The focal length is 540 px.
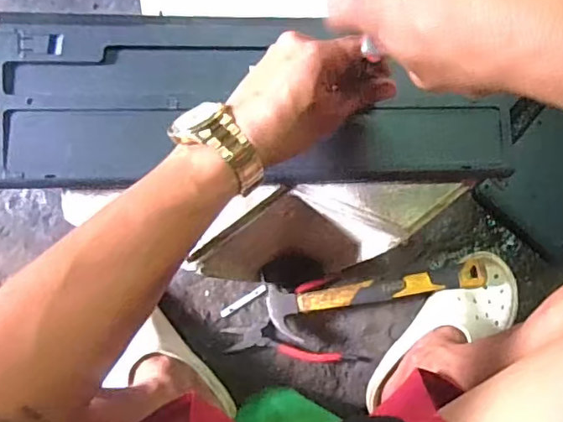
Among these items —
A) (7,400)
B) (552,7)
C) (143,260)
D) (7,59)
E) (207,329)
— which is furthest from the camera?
(207,329)

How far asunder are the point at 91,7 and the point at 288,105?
49.7cm

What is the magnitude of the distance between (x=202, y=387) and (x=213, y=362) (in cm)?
8.4

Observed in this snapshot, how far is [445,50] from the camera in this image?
0.225 meters

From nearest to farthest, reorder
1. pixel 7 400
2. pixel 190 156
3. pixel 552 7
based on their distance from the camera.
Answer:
1. pixel 552 7
2. pixel 7 400
3. pixel 190 156

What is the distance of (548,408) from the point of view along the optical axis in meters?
0.371

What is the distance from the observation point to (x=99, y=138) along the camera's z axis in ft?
1.501

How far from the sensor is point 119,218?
32.7 centimetres

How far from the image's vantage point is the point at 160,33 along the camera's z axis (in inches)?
18.46

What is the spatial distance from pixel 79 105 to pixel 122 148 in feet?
0.164

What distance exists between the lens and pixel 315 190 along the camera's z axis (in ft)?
1.573

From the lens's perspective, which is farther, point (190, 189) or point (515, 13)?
point (190, 189)

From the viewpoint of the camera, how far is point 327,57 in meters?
0.360

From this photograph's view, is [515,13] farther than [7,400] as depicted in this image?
No

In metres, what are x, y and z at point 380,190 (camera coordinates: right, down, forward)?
(0.089, -0.019, 0.476)

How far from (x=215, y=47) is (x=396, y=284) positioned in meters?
0.364

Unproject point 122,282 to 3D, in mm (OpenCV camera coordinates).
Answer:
(-88, 40, 311)

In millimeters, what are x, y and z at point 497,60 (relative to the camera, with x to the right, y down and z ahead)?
(87, -61, 208)

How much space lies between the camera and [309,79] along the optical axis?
35.7 centimetres

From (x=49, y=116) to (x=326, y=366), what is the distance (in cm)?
44.3

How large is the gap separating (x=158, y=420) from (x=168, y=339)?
0.466ft

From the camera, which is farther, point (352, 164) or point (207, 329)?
point (207, 329)

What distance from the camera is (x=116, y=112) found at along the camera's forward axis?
0.459 m
